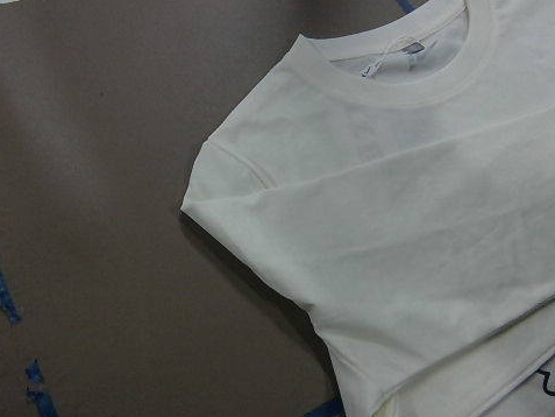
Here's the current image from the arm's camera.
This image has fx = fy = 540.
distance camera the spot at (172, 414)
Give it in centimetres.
33.1 cm
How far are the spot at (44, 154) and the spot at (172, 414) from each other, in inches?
8.2 in
